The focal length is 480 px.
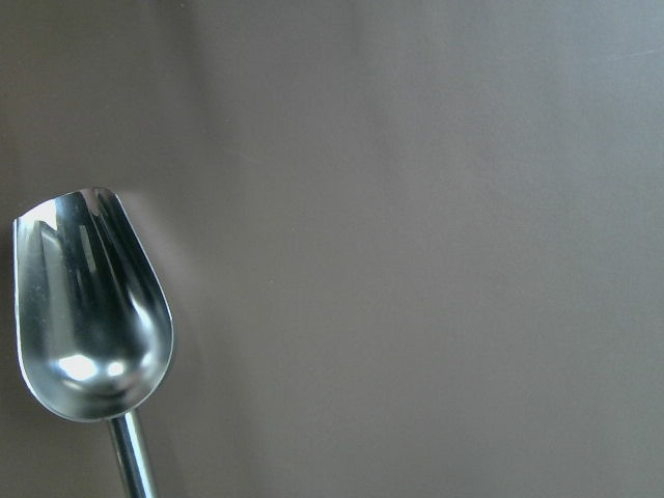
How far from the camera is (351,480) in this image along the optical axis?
354 millimetres

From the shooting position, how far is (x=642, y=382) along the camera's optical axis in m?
0.357

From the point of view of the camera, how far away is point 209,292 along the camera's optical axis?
33.7 cm

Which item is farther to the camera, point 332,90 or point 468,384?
point 468,384

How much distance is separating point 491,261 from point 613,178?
0.105m

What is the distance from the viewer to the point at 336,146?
13.01 inches

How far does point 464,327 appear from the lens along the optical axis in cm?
34.7

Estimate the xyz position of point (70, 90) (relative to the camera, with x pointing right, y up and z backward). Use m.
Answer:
(-0.176, 0.105, -0.319)

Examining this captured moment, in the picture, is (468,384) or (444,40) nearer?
(444,40)

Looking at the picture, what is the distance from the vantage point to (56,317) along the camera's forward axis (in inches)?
12.03

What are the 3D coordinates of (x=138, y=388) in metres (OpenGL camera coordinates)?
(-0.123, -0.089, -0.303)

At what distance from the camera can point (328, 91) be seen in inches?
12.86

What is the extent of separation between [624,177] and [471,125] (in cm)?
11.7

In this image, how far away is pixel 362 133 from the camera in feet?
1.084

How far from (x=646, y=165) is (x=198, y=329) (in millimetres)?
339

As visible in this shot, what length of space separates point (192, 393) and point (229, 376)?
0.030m

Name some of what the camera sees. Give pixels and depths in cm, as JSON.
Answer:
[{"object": "scoop", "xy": [93, 312], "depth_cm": 31.0}]
